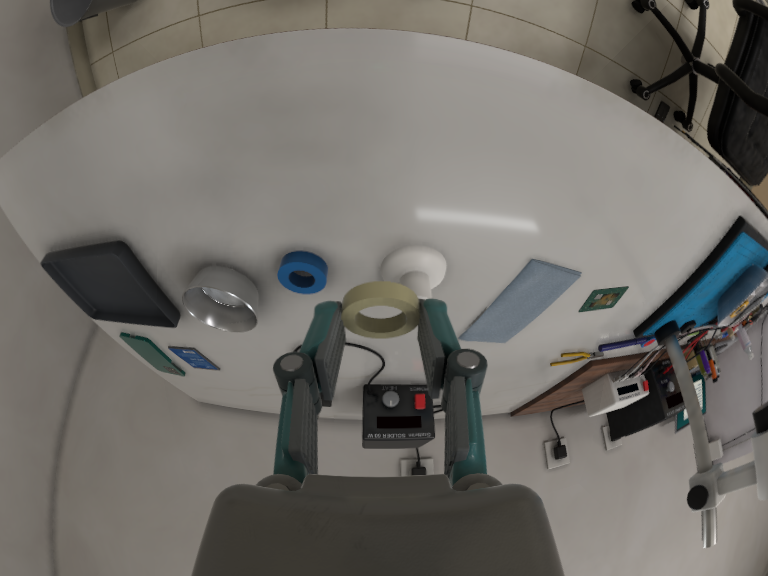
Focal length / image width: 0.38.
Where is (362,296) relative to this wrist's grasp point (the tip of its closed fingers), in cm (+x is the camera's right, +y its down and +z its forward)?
(-0.8, -1.9, -0.6)

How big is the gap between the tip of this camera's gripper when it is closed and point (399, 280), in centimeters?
9.5

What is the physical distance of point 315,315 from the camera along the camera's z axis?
0.131m

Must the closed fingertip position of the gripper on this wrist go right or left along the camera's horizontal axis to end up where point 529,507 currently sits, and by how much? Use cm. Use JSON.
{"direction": "right", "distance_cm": 2.9}

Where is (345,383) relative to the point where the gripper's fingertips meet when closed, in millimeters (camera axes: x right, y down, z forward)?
(-62, 134, 322)

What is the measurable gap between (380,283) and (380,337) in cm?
3.8

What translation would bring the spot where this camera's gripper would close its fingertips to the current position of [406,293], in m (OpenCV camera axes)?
(0.012, -0.021, -0.002)

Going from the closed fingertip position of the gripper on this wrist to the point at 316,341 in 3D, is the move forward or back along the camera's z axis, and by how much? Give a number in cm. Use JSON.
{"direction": "back", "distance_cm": 2.3}

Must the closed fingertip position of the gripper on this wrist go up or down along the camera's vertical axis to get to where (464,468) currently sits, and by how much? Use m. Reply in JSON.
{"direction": "down", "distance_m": 0.028}

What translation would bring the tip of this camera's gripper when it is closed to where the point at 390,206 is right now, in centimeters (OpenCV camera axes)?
(0.6, -7.6, 4.8)

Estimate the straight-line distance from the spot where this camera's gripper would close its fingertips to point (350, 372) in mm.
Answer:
302

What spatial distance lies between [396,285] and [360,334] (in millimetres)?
38

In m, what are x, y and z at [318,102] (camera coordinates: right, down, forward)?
(-0.034, -0.096, 0.126)

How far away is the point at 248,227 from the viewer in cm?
19.3

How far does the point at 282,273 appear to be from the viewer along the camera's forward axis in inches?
8.51

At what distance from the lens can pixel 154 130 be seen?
0.398 feet

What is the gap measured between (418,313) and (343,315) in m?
0.036

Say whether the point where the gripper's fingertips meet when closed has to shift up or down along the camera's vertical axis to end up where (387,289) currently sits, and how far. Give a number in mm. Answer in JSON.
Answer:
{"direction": "up", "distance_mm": 22}

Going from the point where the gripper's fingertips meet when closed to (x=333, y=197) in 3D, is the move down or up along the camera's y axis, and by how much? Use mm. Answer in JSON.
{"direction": "up", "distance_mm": 81}

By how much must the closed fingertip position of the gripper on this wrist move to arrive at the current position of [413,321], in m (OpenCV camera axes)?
(0.016, -0.006, 0.008)
